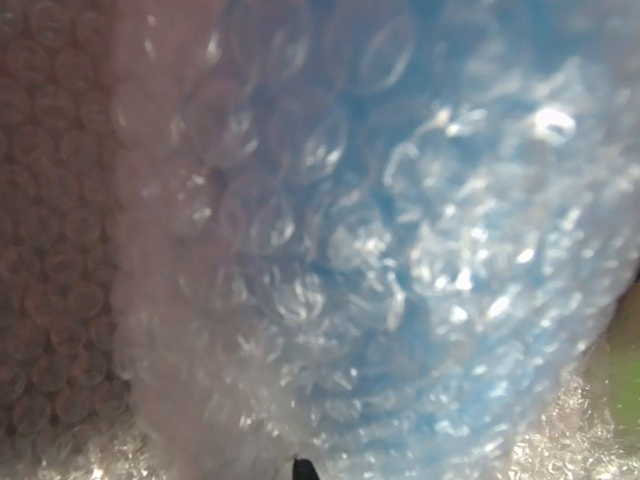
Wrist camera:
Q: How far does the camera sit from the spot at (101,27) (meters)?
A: 0.089
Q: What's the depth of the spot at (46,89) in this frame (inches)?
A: 3.3
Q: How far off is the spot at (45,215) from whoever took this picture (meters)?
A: 0.086
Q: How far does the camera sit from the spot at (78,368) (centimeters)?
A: 9.5
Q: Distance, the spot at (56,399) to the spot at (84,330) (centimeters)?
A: 2.0
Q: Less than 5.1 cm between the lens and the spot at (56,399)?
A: no
